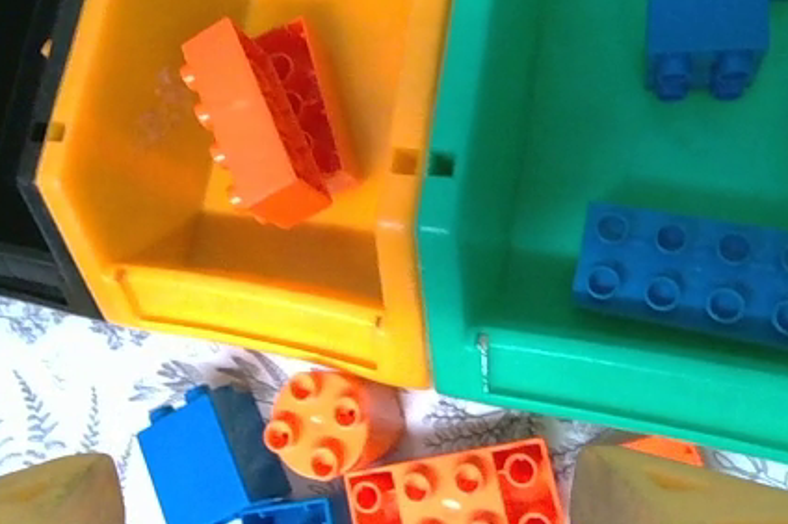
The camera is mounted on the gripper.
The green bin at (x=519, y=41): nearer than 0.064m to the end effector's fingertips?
no

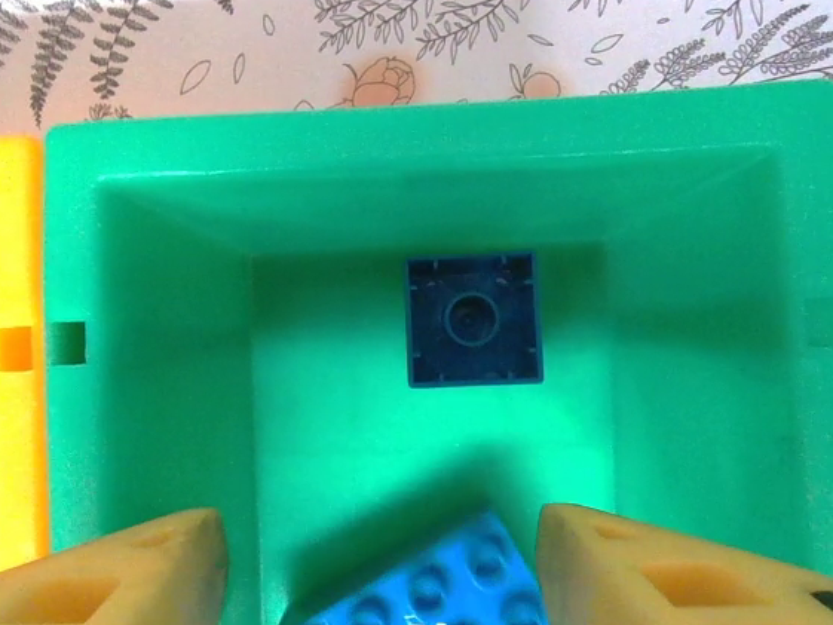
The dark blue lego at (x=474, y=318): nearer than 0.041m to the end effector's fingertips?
no

